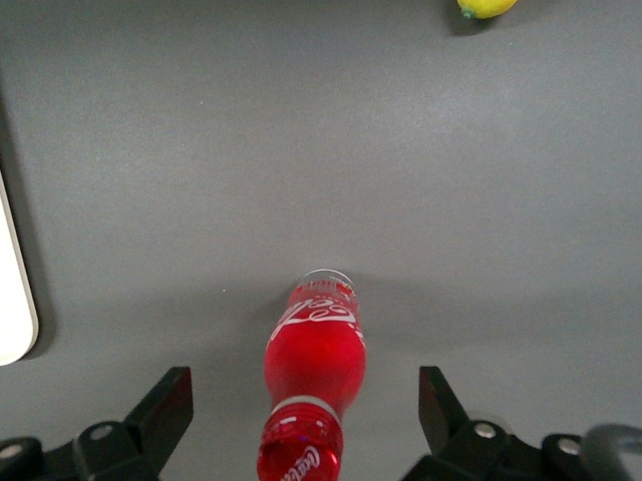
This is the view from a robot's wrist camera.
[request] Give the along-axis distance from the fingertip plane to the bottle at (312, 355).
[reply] 1.4 centimetres or so.
